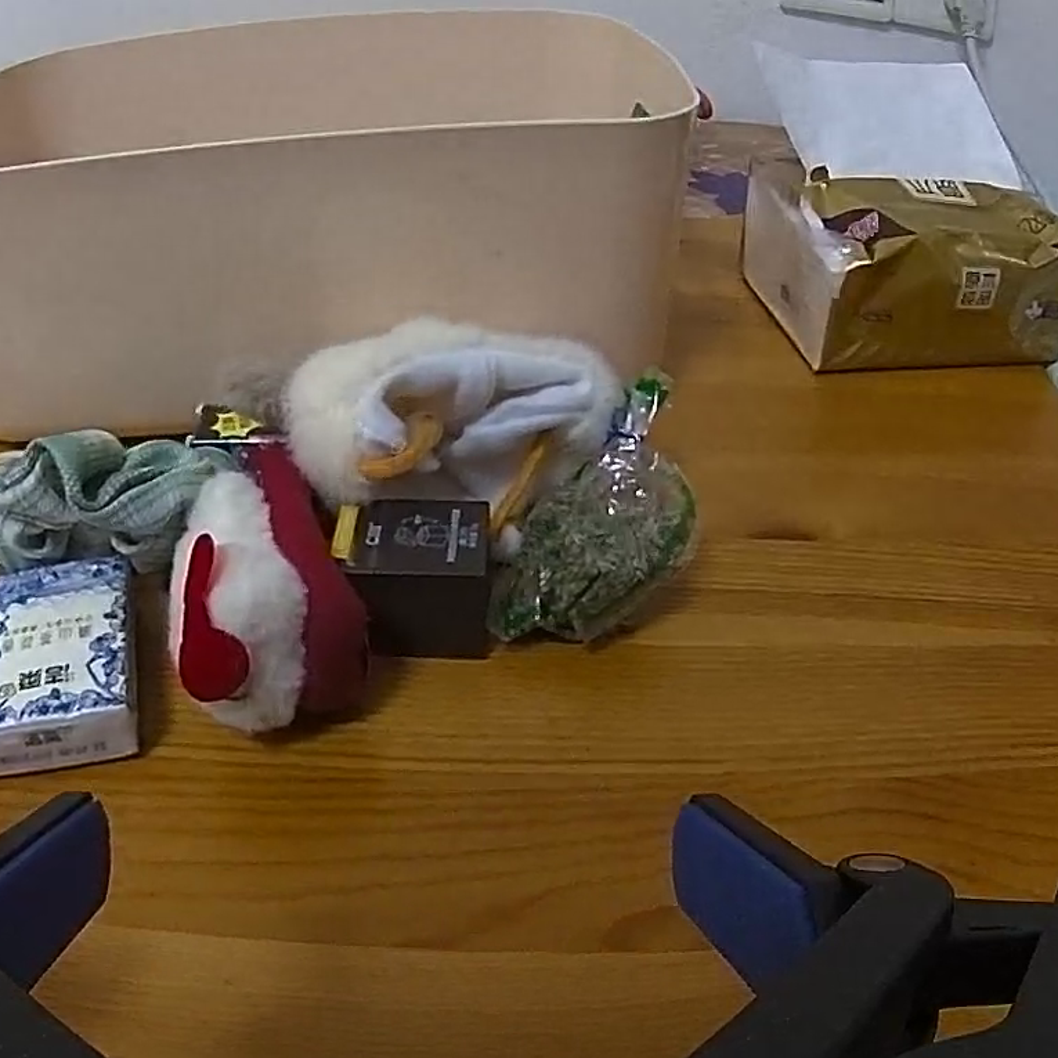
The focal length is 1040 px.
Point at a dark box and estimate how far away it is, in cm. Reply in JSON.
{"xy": [416, 560], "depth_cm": 27.4}
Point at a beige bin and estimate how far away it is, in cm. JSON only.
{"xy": [125, 223], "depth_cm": 30.4}
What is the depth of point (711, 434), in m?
0.366
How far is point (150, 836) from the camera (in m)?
0.248
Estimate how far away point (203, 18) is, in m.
0.650
